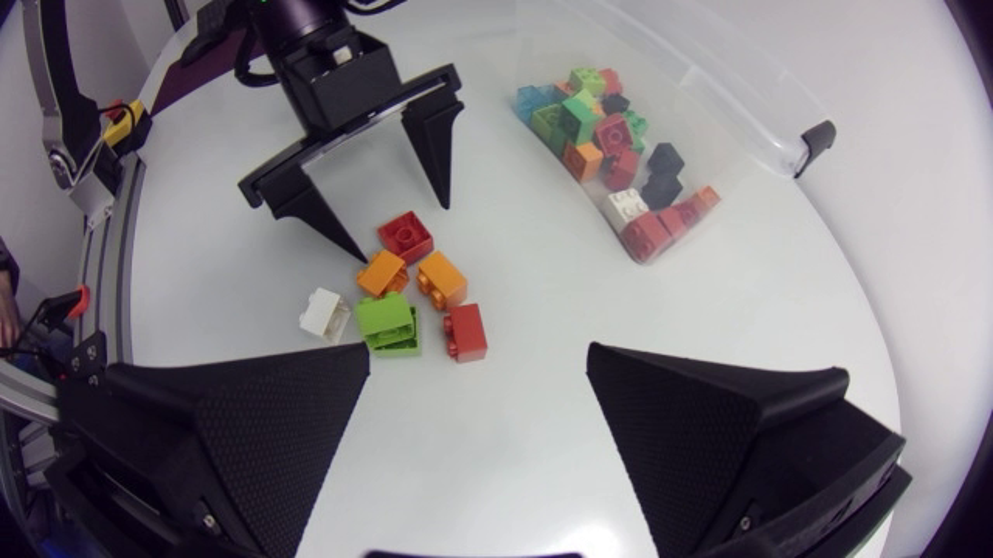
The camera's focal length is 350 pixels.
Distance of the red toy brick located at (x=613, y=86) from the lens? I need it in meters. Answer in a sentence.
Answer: The picture puts the red toy brick located at (x=613, y=86) at a depth of 0.215 m.
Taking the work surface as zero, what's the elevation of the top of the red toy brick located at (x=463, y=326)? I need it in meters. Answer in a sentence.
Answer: Measured up from the work surface, the highest point of the red toy brick located at (x=463, y=326) is at 0.032 m.
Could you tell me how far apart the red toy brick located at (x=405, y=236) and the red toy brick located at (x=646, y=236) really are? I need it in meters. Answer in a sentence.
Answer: The segment joining the red toy brick located at (x=405, y=236) and the red toy brick located at (x=646, y=236) has a length of 0.191 m.
